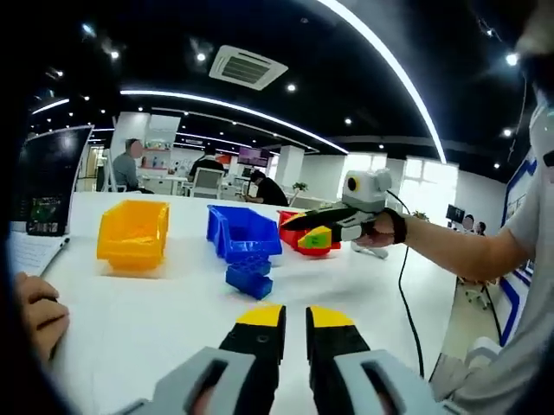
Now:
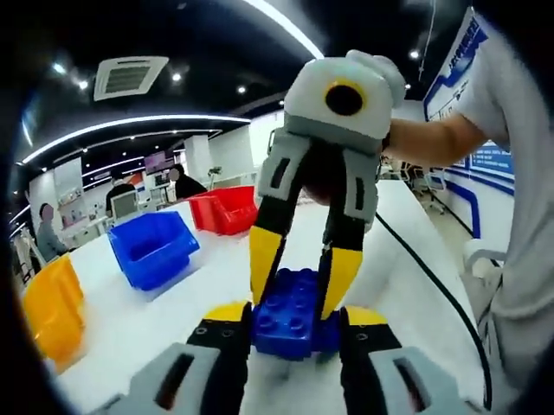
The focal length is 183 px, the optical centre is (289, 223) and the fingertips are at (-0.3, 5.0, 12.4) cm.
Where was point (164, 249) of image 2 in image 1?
[256, 243]
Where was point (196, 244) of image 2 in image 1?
[280, 251]
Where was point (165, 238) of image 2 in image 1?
[256, 234]
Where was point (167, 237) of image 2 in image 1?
[259, 235]
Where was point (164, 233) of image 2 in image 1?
[257, 230]
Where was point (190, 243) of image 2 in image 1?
[277, 249]
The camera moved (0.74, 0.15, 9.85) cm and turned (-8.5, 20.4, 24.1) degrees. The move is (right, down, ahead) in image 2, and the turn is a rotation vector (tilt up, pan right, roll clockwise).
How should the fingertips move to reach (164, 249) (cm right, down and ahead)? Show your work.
Same point in image 1: (256, 243)
Lens distortion: too large to triangulate
Estimated depth ≈ 19.0 cm
Right of the camera ≈ -15.9 cm
Down from the camera ≈ 3.3 cm
Offset = (right, down, depth) − fingertips = (-15.9, 3.3, 19.0) − (-0.3, 5.0, 12.4) = (-15.6, -1.7, 6.6) cm
Between the fingers? no
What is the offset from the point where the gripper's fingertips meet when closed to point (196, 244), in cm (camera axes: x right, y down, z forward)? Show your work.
Same point in image 1: (280, 251)
Lens distortion: too large to triangulate
Estimated depth ≈ 22.9 cm
Right of the camera ≈ -12.9 cm
Down from the camera ≈ 2.9 cm
Offset = (right, down, depth) − fingertips = (-12.9, 2.9, 22.9) − (-0.3, 5.0, 12.4) = (-12.6, -2.1, 10.5) cm
Between the fingers? no
